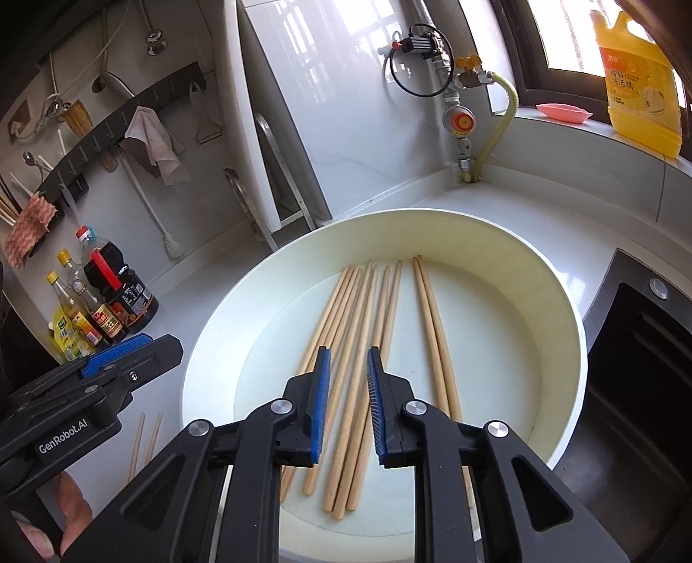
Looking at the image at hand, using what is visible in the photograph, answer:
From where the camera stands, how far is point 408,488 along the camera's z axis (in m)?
0.12

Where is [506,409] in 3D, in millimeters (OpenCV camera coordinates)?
(104, 75, 140)

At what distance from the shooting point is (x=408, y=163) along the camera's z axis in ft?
1.31

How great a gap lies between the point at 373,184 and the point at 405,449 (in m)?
0.39

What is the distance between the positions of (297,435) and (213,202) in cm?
57.1

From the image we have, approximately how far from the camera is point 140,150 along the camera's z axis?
336 mm

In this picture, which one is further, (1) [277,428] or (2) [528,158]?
(2) [528,158]

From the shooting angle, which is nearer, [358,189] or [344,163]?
[344,163]

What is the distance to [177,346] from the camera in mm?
125

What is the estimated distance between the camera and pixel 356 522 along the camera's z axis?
117 mm

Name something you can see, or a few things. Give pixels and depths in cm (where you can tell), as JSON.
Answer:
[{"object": "basin", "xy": [207, 328], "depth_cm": 21.5}, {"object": "black sink", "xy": [640, 372]}]

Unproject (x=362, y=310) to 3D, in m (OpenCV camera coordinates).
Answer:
(0.013, 0.014, 0.247)

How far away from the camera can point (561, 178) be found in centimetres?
28.4

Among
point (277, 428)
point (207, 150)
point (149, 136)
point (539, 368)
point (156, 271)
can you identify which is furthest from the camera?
point (156, 271)

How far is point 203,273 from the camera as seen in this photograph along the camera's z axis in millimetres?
516

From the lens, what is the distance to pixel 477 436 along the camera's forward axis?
68mm

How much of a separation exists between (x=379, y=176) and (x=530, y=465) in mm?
412

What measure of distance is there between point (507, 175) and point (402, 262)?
0.989 feet
